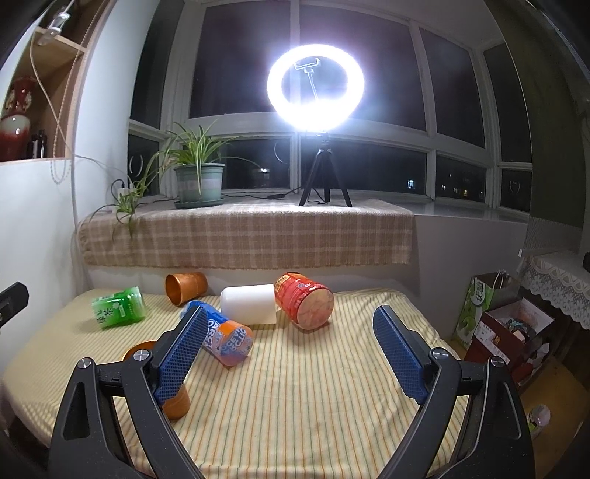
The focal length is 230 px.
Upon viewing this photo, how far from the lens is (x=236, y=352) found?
29.4 cm

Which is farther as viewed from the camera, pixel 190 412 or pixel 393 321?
pixel 190 412

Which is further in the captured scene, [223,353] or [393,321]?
[223,353]

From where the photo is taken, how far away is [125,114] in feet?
2.004

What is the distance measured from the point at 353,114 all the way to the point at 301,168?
0.477 meters

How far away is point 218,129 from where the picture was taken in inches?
42.88

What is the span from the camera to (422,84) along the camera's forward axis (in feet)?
3.488

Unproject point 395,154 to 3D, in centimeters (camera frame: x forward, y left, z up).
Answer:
(122.8, -65.0, 56.0)

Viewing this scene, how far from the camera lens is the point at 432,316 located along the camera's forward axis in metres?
0.605

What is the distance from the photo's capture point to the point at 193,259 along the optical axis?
1.645 feet

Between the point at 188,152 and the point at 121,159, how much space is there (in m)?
0.400

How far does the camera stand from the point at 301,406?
22.6 centimetres

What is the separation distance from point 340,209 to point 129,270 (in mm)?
569

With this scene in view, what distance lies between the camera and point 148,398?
49 mm

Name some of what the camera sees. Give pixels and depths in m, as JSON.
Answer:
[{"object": "red cup", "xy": [304, 303], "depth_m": 0.361}, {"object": "blue-orange cup", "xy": [226, 339], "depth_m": 0.278}, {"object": "green cup", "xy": [118, 308], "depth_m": 0.338}, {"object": "white cup", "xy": [250, 303], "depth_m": 0.374}]

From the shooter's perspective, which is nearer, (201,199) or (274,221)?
(274,221)

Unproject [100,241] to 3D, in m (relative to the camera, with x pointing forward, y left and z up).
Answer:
(0.467, 0.530, 0.007)

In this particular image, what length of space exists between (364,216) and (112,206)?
0.802 metres
